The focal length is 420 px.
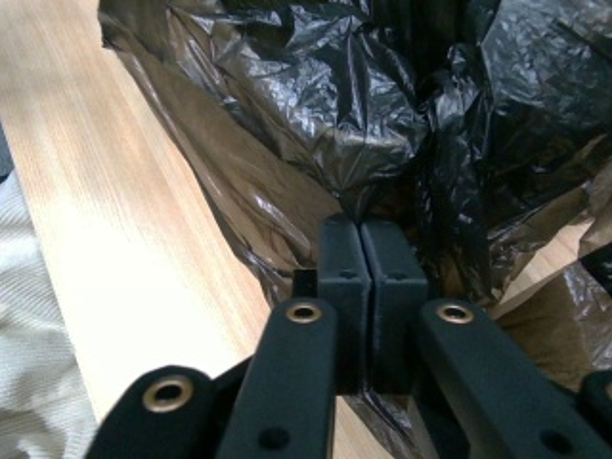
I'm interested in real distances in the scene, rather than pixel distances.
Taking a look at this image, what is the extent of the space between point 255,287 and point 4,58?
0.878 ft

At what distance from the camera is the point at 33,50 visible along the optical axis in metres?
0.313

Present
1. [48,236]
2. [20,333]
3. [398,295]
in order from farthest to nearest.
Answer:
[20,333] > [48,236] > [398,295]

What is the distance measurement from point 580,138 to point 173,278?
0.651 ft

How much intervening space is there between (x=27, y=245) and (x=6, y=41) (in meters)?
0.164

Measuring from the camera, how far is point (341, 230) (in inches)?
3.82

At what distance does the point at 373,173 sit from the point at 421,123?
0.015 meters

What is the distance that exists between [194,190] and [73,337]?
10.3cm

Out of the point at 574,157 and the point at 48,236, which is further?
the point at 48,236

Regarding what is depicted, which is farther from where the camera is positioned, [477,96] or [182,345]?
[182,345]

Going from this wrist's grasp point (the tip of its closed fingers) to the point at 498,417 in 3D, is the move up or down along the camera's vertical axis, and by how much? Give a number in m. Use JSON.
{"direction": "down", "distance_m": 0.016}

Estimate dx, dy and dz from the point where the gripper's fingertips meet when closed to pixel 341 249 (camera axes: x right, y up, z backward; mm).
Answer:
(-3, 2, 23)

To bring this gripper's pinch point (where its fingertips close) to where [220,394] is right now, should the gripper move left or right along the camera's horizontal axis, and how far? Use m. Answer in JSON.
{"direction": "left", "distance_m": 0.023}

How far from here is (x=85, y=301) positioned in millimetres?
226

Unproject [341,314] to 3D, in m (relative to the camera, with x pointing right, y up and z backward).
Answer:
(0.007, -0.016, -0.080)

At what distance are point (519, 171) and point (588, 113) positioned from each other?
17 mm

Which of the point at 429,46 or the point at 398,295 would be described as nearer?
the point at 398,295

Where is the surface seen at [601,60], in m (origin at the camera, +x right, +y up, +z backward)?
(0.061, 0.035, -0.084)

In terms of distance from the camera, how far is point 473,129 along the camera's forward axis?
0.088 metres

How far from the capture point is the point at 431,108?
3.55 inches

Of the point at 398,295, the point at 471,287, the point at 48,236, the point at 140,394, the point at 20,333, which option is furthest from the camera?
the point at 20,333

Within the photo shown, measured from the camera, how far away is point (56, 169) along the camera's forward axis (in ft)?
0.873

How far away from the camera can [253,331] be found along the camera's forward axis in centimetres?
21.4

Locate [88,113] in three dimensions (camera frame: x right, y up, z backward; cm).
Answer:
(-14.8, 7.9, -28.4)

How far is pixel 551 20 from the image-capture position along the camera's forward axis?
86 millimetres

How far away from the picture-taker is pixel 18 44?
316mm

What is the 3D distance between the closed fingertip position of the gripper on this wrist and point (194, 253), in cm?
14.3
